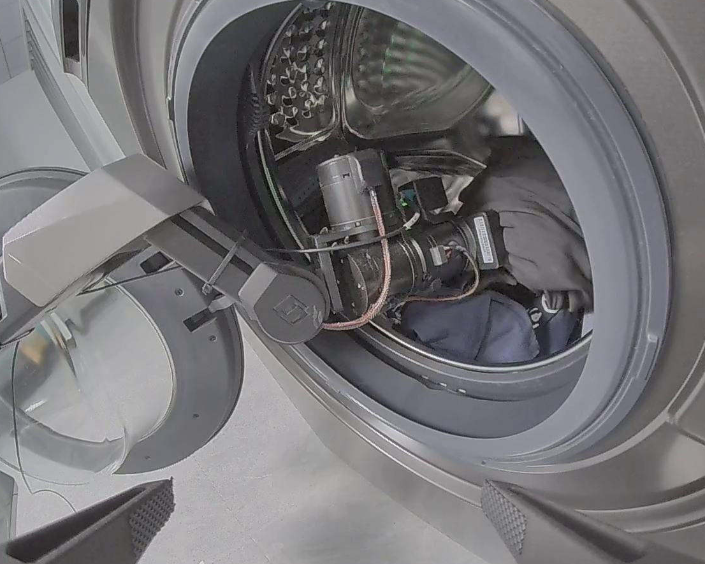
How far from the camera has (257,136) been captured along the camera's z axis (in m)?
0.265

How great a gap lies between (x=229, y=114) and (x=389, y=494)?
0.569 metres

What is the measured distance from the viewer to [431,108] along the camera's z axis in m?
0.386

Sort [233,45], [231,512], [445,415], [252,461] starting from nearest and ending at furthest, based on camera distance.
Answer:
[233,45], [445,415], [231,512], [252,461]

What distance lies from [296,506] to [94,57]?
0.734 metres

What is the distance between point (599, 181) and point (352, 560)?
1.925 ft

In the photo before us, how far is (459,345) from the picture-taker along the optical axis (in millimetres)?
317

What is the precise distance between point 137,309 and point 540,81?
371 mm

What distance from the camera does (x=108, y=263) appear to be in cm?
19.8

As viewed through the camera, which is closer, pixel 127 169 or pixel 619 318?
pixel 619 318

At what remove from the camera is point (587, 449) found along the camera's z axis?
126mm

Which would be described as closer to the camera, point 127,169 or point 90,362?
point 127,169

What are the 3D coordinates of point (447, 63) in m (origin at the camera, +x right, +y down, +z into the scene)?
(0.112, -0.250, 0.340)

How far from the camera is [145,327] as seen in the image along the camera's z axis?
31.7 cm

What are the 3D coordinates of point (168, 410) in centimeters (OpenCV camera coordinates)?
(-23.3, 16.1, 36.1)

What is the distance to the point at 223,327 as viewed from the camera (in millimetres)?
338

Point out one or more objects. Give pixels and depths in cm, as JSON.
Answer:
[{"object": "blue garment", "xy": [484, 328], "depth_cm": 30.5}]

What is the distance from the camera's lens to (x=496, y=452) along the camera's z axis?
0.186 m
